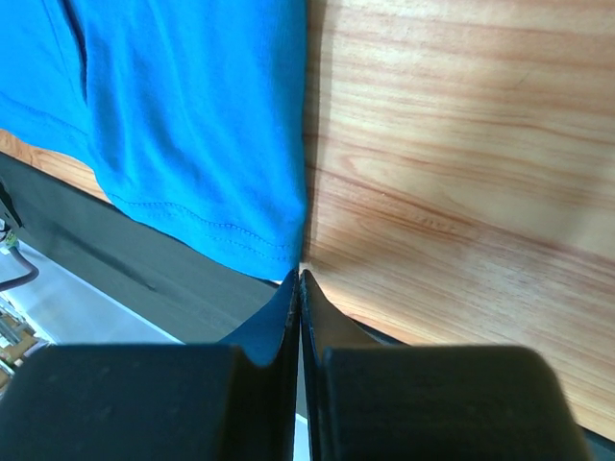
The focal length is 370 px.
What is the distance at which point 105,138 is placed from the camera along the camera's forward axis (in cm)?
14.3

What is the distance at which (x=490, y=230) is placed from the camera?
9.8 cm

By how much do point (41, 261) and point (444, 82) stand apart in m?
0.424

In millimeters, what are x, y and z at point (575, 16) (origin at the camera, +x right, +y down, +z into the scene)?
(48, -37, 65)

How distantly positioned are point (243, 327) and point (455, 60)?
77 mm

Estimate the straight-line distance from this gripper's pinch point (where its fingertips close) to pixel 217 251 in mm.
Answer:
36

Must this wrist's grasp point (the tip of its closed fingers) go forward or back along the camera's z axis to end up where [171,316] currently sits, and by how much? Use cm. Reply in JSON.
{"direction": "forward", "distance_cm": 12.1}

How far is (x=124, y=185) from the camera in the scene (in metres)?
0.154

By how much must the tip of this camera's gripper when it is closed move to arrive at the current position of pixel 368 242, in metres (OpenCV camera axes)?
(0.023, -0.016, -0.024)

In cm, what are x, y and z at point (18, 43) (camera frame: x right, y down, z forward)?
(-12.4, -8.1, 16.0)

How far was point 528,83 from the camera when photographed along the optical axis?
0.074 m

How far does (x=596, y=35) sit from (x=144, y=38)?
0.116 metres

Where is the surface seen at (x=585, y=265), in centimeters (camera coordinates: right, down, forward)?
(6.9, 0.9, 9.0)

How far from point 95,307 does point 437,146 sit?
383 millimetres

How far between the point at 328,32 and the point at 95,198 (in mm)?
193

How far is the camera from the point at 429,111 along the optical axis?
0.088 metres

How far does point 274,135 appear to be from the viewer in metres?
0.106

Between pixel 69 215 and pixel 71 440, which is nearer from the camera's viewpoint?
pixel 71 440

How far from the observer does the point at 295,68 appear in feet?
0.313

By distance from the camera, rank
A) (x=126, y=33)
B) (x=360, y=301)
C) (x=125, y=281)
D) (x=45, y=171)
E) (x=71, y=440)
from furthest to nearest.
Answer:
1. (x=125, y=281)
2. (x=45, y=171)
3. (x=360, y=301)
4. (x=126, y=33)
5. (x=71, y=440)

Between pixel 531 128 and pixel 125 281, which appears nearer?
pixel 531 128

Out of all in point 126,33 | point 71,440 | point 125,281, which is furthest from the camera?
point 125,281

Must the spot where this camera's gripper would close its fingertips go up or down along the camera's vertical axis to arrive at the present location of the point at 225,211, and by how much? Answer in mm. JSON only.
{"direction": "up", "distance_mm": 27}

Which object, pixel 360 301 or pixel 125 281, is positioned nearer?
pixel 360 301

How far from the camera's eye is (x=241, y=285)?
0.614ft

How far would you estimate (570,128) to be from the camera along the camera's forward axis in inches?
2.95

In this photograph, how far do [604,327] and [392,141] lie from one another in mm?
75
